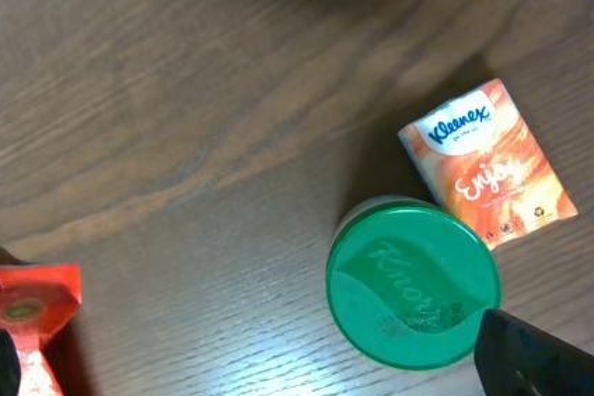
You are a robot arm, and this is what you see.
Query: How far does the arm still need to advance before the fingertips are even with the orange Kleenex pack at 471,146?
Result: About 13.6 cm, forward only.
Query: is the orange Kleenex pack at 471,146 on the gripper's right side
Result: Yes
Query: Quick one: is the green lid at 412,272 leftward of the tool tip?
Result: No
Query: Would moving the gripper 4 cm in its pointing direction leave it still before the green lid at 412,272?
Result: Yes
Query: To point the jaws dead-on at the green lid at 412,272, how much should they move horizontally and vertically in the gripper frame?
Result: You'd move 6.7 cm right and 2.7 cm down.
